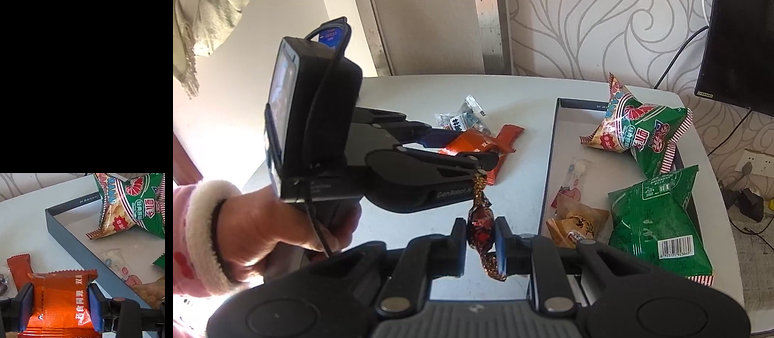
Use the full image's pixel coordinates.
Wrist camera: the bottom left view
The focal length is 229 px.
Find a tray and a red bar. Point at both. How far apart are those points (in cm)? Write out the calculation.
Tray: pixel (77, 248), depth ≈ 28.2 cm
Red bar: pixel (20, 270), depth ≈ 28.2 cm
Offset in the image plane ≈ 7.6 cm
Depth offset = 28.2 − 28.2 = 0.0 cm
Straight-line distance = √(offset in the image plane² + depth offset²) = √(7.6² + 0.0²) = 7.6 cm
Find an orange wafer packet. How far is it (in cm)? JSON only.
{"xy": [60, 303], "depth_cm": 13.9}
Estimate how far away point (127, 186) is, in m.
0.29
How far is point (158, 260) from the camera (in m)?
0.27
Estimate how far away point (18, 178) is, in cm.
57.0
